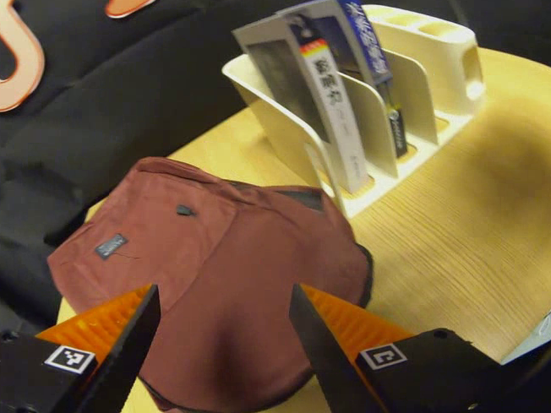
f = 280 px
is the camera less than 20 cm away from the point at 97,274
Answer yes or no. no
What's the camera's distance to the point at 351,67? 28.2 cm
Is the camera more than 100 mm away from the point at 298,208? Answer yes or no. yes
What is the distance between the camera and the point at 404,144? 33.4 cm
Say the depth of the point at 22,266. 45.7 cm
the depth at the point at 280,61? 27.2 cm
